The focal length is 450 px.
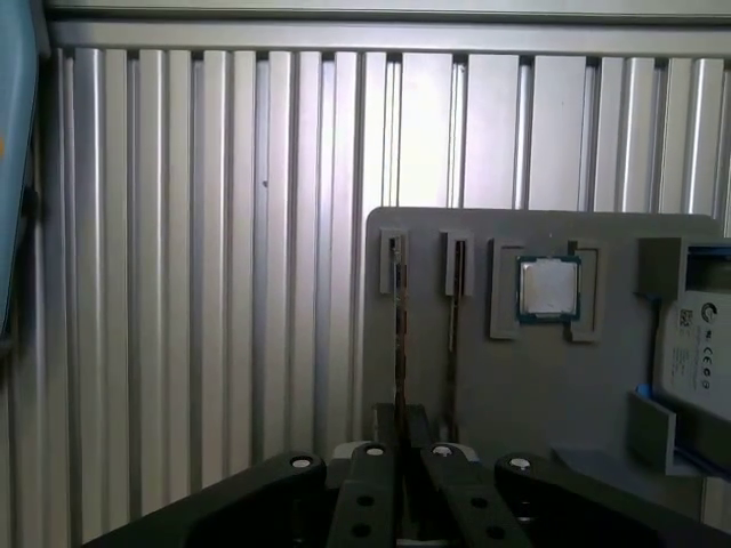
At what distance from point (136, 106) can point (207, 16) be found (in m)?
0.069

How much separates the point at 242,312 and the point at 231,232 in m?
0.049

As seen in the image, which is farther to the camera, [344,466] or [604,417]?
[604,417]

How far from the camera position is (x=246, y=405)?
280 millimetres

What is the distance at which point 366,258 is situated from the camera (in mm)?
268

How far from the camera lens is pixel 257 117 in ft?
0.888

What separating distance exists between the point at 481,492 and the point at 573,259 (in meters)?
0.195

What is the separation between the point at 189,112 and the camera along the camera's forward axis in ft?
0.886

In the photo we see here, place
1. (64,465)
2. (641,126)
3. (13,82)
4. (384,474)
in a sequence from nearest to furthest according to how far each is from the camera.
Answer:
(384,474)
(13,82)
(641,126)
(64,465)

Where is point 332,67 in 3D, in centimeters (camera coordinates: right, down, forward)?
(-2.0, -12.6, 26.8)

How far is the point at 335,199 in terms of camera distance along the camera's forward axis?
0.271 meters

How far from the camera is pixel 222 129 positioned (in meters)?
0.270

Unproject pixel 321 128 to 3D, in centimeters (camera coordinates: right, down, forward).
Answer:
(-2.7, -9.0, 26.9)

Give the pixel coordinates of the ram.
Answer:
(399,331)

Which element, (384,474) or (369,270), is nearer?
(384,474)

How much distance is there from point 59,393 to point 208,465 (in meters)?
0.105

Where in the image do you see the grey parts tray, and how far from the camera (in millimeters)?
(503,400), 270 millimeters

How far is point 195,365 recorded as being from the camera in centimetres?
28.0

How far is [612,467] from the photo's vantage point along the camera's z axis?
0.262 m

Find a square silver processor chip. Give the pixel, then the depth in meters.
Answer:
[548,285], 0.253 meters
